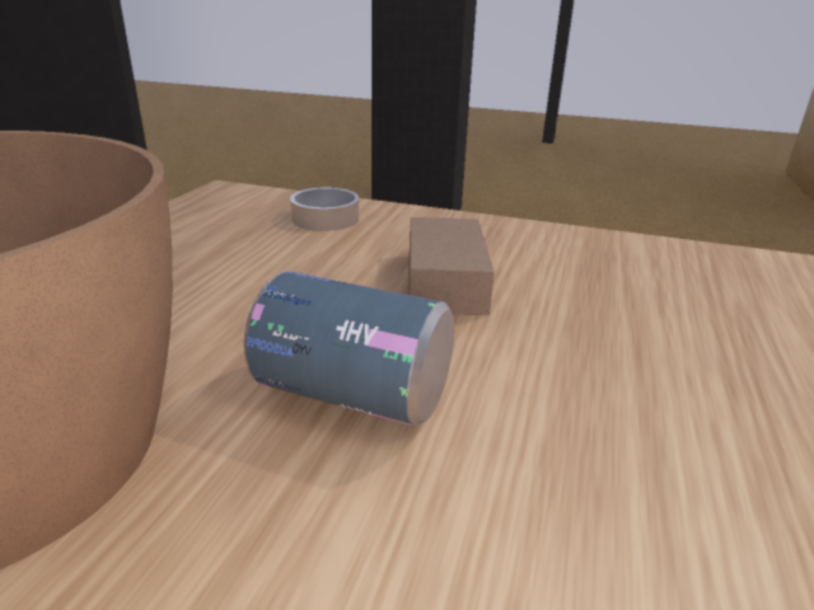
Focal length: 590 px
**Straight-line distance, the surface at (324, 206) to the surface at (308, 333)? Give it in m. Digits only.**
0.385

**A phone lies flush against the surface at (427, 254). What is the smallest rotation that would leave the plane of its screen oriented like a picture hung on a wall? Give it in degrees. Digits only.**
90

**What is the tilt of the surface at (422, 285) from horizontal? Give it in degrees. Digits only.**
90

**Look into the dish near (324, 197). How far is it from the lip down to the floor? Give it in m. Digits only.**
0.022

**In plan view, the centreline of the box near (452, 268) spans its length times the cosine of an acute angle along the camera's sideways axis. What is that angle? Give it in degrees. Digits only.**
90

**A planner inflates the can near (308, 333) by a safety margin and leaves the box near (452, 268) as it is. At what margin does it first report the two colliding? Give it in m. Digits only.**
0.077

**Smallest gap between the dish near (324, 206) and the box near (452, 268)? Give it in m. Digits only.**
0.097

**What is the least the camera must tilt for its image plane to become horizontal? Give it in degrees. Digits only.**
62

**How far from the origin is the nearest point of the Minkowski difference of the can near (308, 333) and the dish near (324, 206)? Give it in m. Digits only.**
0.234

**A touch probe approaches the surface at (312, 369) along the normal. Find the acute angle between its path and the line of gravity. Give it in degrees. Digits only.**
85

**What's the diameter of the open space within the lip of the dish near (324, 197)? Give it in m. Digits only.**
0.067

